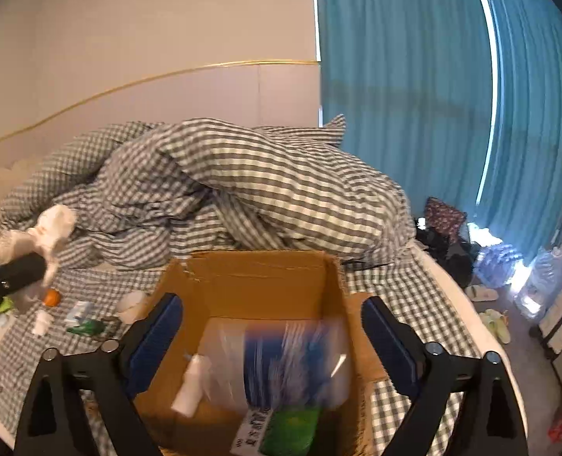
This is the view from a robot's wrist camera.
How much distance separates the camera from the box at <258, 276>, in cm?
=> 36.9 centimeters from the camera.
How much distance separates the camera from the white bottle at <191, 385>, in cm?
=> 26.8 centimeters from the camera.
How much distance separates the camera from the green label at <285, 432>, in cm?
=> 17.9 centimeters from the camera.
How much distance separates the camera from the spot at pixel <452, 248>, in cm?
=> 150.7 centimeters from the camera.
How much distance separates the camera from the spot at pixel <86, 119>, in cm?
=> 106.8 centimeters from the camera.
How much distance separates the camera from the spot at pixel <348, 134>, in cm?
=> 135.6 centimeters from the camera.
